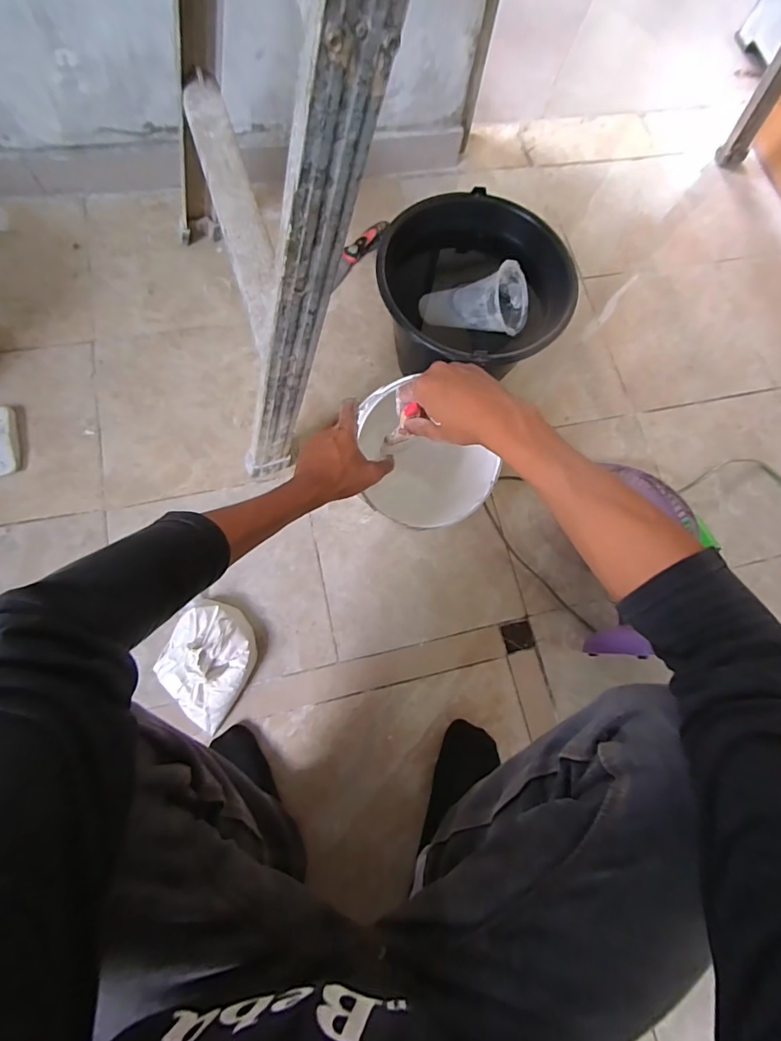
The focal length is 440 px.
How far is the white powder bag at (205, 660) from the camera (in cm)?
61.4
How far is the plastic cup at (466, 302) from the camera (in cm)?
67.4
